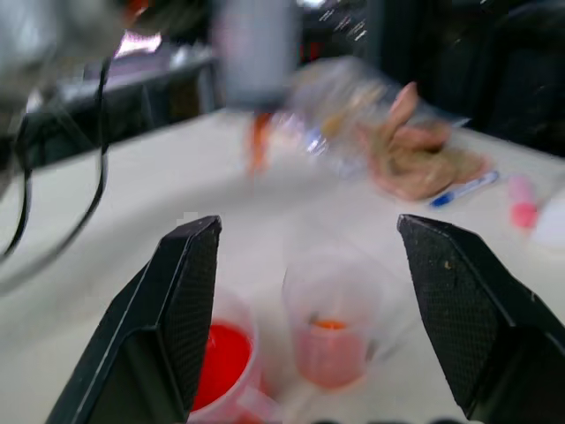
Out of point (x=146, y=305) and point (x=284, y=382), closest to the camera is point (x=146, y=305).
